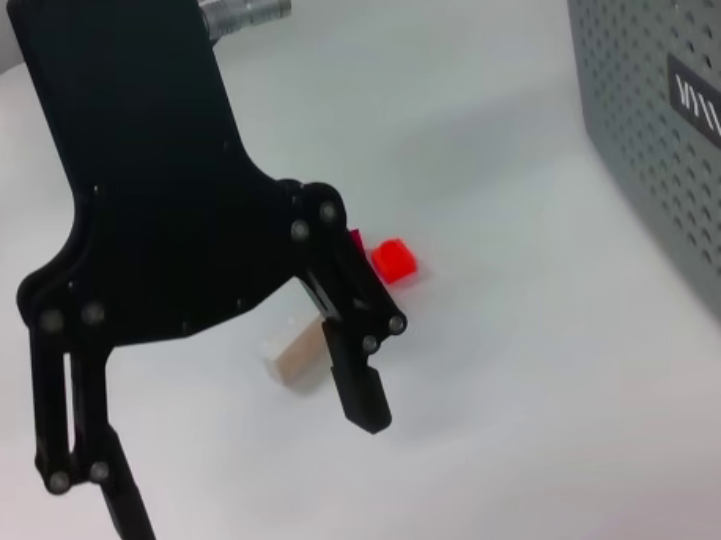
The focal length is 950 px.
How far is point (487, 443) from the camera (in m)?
0.349
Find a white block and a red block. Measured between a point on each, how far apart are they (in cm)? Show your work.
White block: pixel (290, 351), depth ≈ 39.2 cm
Red block: pixel (395, 260), depth ≈ 42.4 cm
Gap in the image plane ≈ 5.8 cm
Depth gap = 42.4 − 39.2 = 3.2 cm
Total distance = √(gap in the image plane² + depth gap²) = √(5.8² + 3.2²) = 6.6 cm
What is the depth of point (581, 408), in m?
0.350
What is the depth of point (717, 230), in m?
0.319
